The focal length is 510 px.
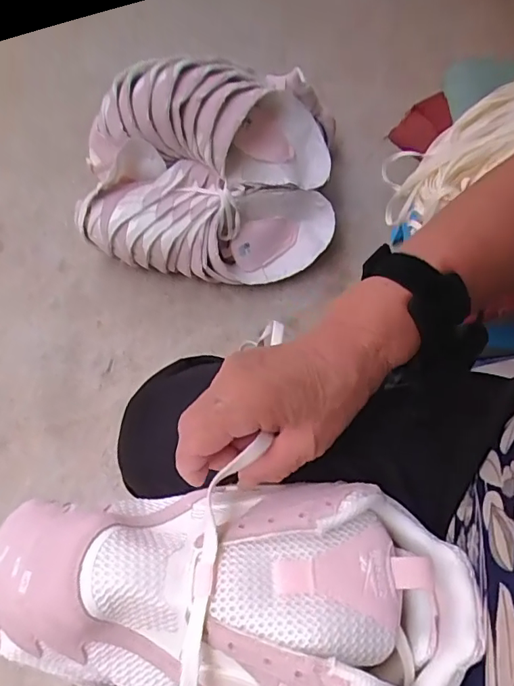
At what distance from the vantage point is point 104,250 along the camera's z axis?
0.862 m

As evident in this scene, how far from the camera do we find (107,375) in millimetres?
819

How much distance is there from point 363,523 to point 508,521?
0.076 m

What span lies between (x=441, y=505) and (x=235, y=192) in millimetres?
633

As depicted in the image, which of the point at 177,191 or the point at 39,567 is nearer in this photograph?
the point at 39,567

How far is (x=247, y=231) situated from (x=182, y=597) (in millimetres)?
679

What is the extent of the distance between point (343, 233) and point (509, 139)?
375 mm

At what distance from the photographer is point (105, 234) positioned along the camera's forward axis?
82.4 cm

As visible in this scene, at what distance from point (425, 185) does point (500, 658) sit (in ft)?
1.651

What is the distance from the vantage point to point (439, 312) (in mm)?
289

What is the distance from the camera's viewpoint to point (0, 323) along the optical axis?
85.3 cm

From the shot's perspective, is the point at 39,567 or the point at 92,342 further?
the point at 92,342

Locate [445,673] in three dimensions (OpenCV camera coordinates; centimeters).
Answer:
(9.3, 16.4, 25.1)

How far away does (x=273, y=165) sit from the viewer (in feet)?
2.668

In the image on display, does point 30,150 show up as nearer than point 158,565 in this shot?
No

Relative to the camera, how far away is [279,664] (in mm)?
233

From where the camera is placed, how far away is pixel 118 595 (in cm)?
24.7

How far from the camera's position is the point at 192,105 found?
744 millimetres

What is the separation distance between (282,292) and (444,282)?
0.617 metres

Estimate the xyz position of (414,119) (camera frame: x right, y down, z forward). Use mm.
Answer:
(234, -332, 751)

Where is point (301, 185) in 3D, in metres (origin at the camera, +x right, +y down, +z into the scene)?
(0.074, -0.264, 0.849)
